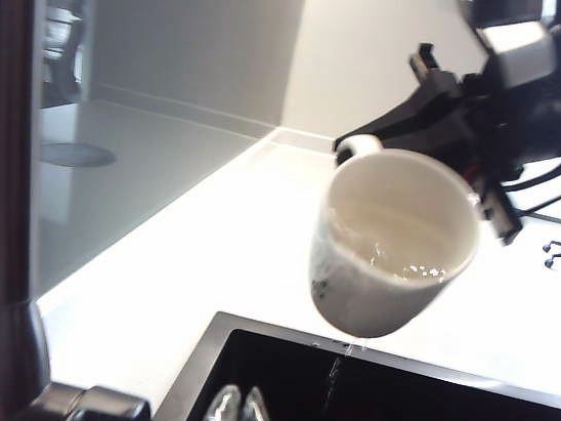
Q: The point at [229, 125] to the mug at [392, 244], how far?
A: About 63.2 cm
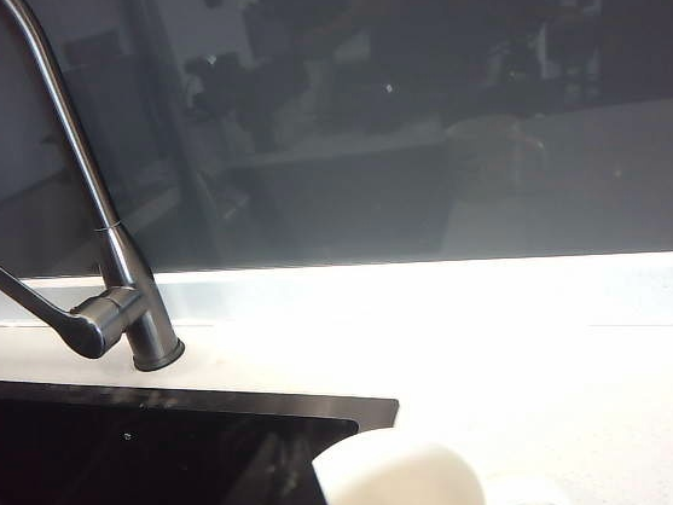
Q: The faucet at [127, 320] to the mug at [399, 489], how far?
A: About 31.6 cm
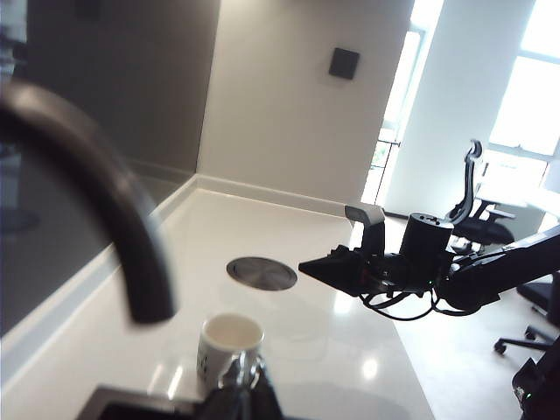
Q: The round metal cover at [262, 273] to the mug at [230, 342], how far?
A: About 35.2 cm
